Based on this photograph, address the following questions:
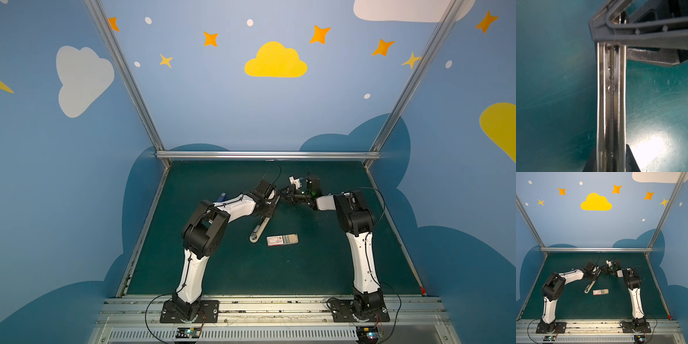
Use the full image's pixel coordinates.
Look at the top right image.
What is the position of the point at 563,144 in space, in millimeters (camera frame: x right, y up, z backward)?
(-41, -58, -103)

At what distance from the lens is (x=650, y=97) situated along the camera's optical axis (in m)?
0.113

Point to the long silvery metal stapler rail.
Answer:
(611, 96)

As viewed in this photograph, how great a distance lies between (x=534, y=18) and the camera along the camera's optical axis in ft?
0.386

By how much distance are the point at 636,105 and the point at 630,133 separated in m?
0.031

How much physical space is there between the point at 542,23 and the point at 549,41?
2.1 centimetres

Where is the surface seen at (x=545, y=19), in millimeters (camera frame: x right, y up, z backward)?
(-62, 70, -118)

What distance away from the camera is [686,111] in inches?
4.46

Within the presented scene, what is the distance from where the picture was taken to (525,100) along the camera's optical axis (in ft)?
0.351

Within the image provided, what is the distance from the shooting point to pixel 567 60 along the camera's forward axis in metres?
0.114

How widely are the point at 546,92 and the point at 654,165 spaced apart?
0.146 meters

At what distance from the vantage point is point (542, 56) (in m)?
0.113

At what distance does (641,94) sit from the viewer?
0.113 m

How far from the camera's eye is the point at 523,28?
0.380 ft

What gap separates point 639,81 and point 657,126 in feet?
0.182
